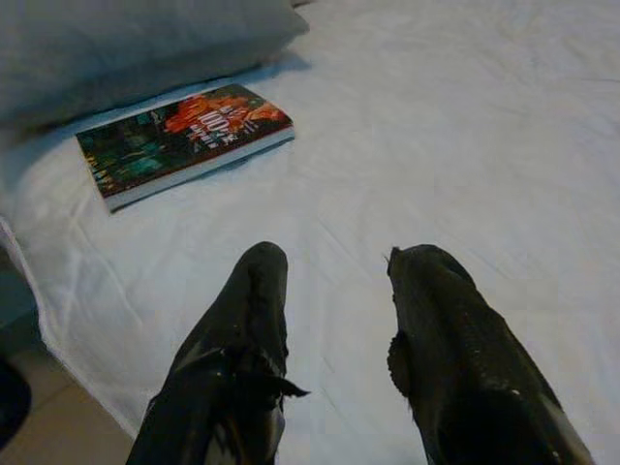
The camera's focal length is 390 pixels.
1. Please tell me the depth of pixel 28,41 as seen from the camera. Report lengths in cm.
Roughly 39.5 cm
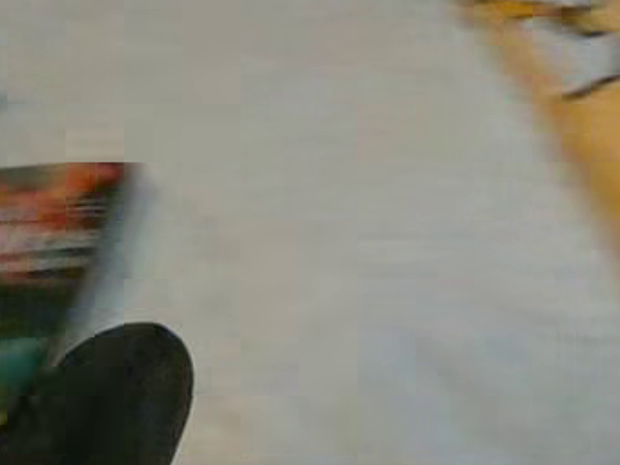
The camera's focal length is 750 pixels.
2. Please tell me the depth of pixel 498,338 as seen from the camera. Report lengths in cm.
Roughly 35.7 cm
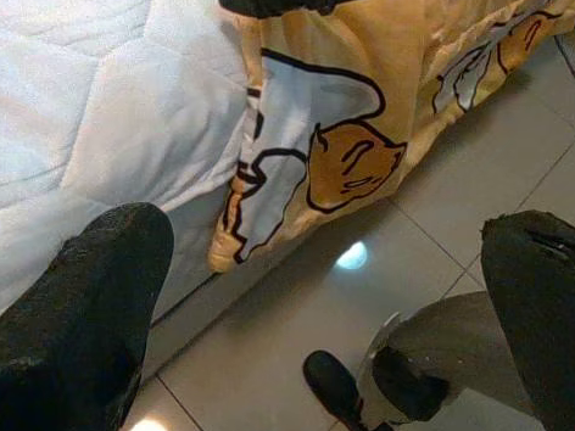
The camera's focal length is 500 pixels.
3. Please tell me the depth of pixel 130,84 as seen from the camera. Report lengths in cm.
Roughly 31.1 cm
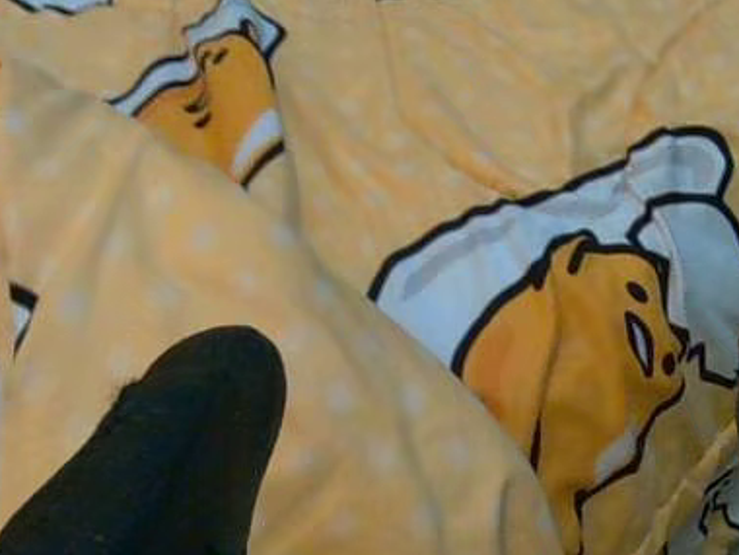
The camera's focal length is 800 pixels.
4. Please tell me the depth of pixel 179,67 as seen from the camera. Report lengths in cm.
Roughly 46.4 cm
